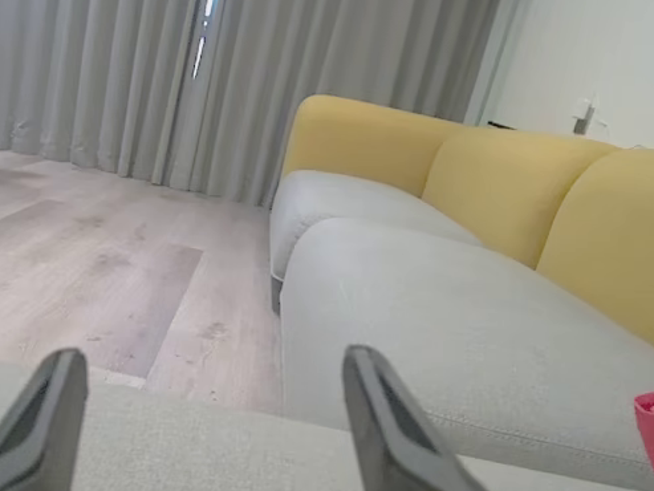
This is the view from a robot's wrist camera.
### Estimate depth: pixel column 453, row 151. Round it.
2.7 m

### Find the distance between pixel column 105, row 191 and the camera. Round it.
3.1 m

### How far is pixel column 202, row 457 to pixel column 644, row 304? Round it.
1.1 m

